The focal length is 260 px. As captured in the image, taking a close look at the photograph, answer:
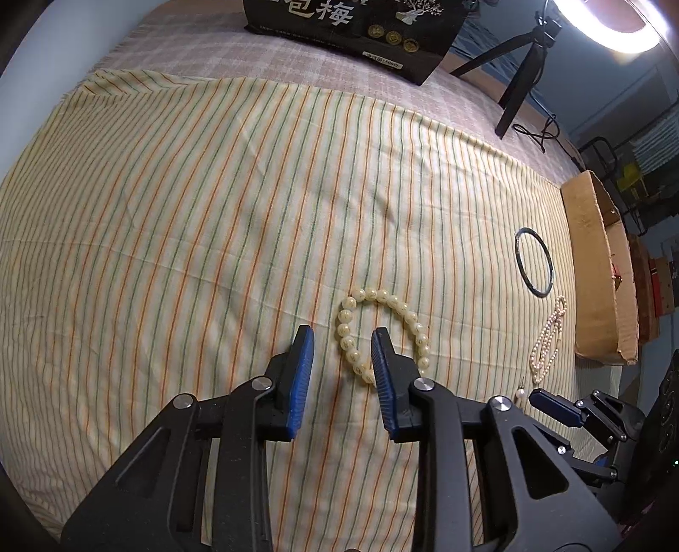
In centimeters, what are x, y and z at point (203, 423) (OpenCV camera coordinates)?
(-4.1, 4.7, 6.1)

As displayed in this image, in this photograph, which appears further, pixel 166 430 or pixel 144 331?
pixel 144 331

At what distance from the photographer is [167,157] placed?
13.4 cm

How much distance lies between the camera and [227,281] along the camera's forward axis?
0.421 ft

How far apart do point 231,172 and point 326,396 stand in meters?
0.142

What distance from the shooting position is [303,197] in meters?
0.154

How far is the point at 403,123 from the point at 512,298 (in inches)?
6.96

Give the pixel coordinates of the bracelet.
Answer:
(411, 318)

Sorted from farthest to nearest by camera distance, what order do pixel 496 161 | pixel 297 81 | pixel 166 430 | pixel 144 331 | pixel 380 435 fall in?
pixel 496 161 → pixel 297 81 → pixel 380 435 → pixel 144 331 → pixel 166 430

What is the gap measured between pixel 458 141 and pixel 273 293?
222 millimetres

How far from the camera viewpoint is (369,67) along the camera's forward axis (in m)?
0.223

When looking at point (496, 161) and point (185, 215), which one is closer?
point (185, 215)

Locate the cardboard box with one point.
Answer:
(603, 271)

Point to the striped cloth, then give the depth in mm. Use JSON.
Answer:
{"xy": [212, 212], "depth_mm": 135}

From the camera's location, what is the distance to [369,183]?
172mm

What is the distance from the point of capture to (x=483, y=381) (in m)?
0.155

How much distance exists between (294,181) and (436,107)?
196mm

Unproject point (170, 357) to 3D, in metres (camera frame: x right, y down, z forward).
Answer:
(-0.087, 0.047, 0.109)

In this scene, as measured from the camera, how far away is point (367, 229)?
161mm

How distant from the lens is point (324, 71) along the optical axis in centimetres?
20.0
